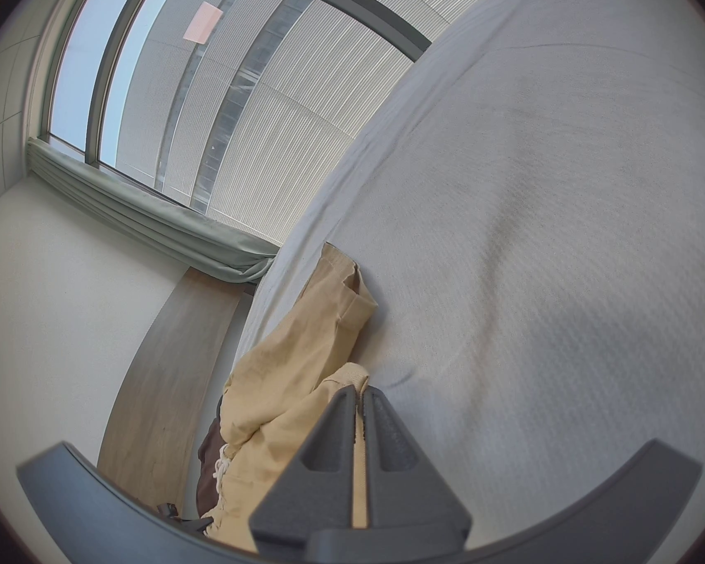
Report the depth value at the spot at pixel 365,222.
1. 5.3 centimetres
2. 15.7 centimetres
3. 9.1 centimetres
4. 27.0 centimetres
4
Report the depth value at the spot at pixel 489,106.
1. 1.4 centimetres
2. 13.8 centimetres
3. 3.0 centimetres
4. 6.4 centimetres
2
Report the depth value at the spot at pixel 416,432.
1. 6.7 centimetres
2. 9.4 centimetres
2
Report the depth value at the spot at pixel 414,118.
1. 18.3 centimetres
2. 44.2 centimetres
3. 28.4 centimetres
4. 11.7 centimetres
3
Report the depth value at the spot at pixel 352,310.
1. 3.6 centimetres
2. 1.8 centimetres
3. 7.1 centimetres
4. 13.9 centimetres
4
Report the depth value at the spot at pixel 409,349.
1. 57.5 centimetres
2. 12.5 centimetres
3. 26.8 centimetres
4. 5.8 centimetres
2
